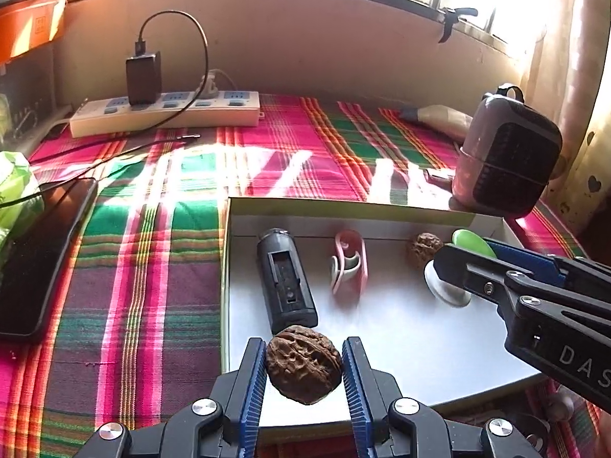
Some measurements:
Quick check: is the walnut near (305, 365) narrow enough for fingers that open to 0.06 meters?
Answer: Yes.
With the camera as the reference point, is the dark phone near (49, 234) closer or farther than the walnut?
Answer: Farther.
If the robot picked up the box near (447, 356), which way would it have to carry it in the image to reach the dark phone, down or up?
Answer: Up.
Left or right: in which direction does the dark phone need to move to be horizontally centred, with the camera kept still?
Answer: Right.
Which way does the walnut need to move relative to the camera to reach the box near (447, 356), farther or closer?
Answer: Farther.
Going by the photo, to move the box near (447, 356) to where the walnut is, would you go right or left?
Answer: Left.
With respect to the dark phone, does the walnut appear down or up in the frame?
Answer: Down.
